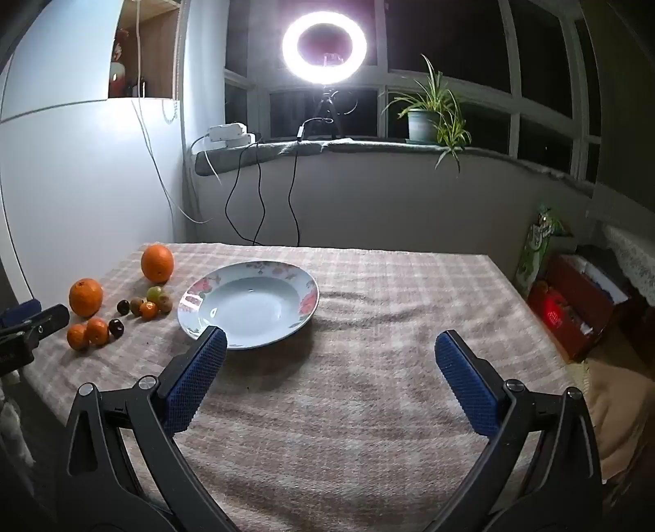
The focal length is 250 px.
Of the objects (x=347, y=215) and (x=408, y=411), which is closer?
(x=408, y=411)

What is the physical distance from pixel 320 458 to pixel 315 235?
0.660 meters

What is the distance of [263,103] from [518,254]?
4.858ft

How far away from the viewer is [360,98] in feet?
4.005

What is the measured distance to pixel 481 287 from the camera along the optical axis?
348 millimetres

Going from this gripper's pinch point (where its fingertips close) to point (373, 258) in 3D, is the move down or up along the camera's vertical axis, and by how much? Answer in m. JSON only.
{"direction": "up", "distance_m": 0.037}

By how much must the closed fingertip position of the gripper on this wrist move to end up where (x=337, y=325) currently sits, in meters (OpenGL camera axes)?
(0.009, -0.042, -0.161)

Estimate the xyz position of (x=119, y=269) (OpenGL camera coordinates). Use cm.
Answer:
(-45.6, -2.3, -40.7)

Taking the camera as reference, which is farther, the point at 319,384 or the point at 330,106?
the point at 330,106

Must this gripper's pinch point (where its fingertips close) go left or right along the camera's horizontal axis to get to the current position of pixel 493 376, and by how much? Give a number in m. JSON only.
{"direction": "right", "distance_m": 0.055}

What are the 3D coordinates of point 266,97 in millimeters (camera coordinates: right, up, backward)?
(-369, 948, -1231)

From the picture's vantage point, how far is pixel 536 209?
2.100ft

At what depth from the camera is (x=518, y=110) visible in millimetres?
1031

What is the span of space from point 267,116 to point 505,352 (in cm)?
153.3

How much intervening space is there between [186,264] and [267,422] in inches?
14.23

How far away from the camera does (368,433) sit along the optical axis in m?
0.166

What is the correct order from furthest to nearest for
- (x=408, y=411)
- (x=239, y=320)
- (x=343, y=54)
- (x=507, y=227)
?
1. (x=507, y=227)
2. (x=343, y=54)
3. (x=239, y=320)
4. (x=408, y=411)

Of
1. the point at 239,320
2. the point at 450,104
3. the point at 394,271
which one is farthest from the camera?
the point at 450,104

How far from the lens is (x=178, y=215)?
704 mm

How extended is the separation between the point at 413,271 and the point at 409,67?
4.354ft

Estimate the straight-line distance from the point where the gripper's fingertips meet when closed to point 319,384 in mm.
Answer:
117

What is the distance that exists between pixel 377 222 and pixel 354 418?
611 millimetres

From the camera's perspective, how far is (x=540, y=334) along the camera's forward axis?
23.6cm

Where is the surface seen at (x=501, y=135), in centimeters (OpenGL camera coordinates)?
(107.8, 77.2, -116.7)

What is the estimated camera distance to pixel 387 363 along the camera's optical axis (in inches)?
9.23

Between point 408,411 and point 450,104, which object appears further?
point 450,104

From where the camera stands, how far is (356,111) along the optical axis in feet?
4.161
